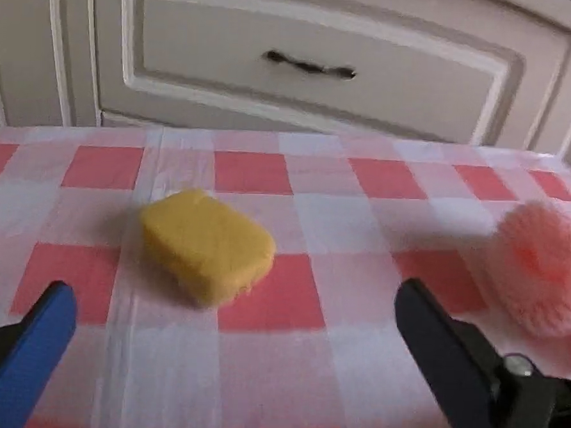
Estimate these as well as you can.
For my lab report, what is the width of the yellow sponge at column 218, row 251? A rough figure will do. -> 5 centimetres
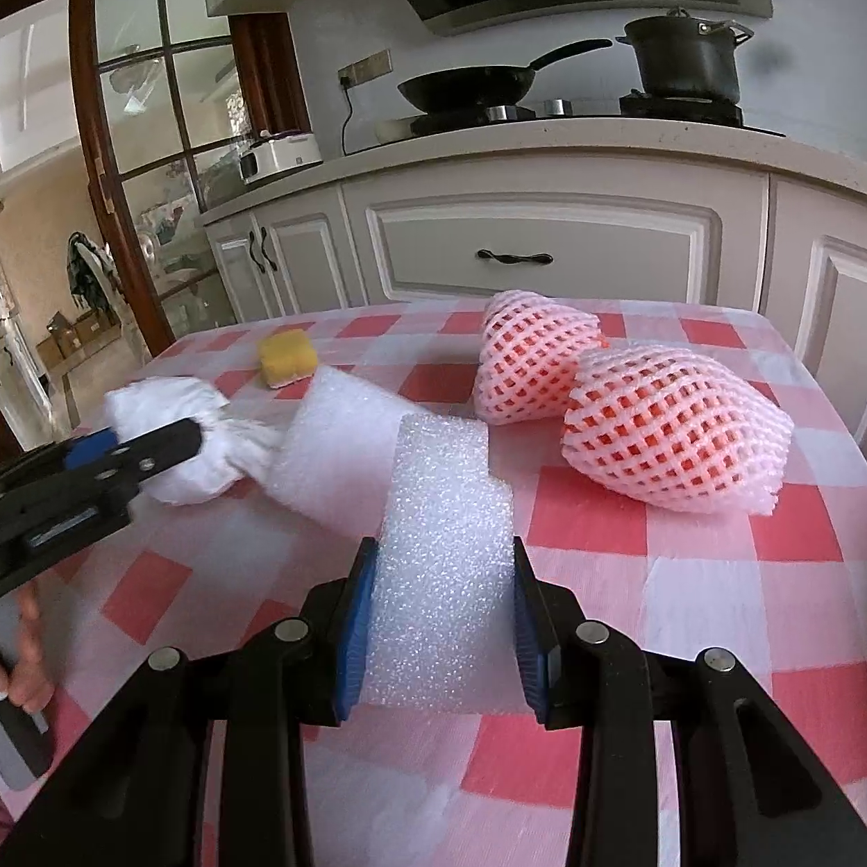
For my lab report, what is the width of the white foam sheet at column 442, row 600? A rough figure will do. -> 3 centimetres
